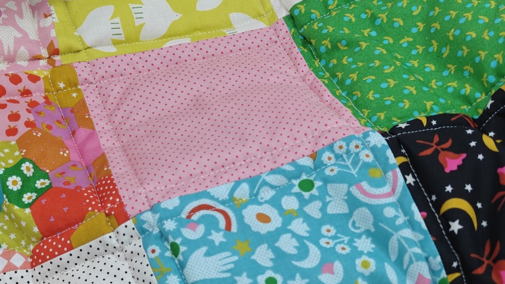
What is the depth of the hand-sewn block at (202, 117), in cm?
51.5
